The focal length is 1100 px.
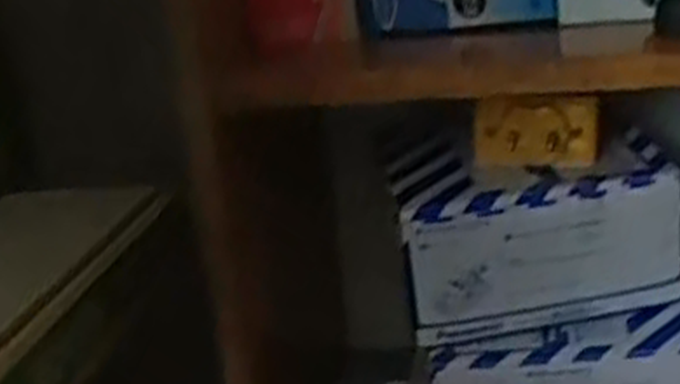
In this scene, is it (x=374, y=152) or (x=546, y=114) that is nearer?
(x=546, y=114)

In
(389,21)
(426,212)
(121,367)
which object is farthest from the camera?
(121,367)

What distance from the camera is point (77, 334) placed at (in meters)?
0.67

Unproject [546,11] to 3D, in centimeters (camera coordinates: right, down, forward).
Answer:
(10.6, -9.2, 56.2)

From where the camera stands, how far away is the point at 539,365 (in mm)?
532

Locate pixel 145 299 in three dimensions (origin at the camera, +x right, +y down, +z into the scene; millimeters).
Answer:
(-113, 62, 642)

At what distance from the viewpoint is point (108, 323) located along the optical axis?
0.66m

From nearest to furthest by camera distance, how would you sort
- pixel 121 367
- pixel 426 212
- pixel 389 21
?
pixel 426 212 → pixel 389 21 → pixel 121 367

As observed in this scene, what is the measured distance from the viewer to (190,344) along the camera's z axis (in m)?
0.65

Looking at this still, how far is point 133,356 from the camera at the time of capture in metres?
0.67

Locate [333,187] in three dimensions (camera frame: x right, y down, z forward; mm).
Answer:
(-4, -3, 688)

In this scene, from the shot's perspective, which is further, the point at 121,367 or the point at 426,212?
the point at 121,367

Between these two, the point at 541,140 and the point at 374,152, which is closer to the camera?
the point at 541,140

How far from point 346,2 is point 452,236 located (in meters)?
0.13

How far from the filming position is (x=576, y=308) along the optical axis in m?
0.54

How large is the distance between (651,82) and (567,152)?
0.282 feet

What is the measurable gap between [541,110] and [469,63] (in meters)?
0.05

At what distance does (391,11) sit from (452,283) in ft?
0.50

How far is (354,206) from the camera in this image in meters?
0.70

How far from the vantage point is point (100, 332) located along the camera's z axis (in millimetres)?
664

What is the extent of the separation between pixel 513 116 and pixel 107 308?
0.888 feet

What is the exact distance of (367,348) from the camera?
2.337 ft

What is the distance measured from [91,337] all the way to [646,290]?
330 mm
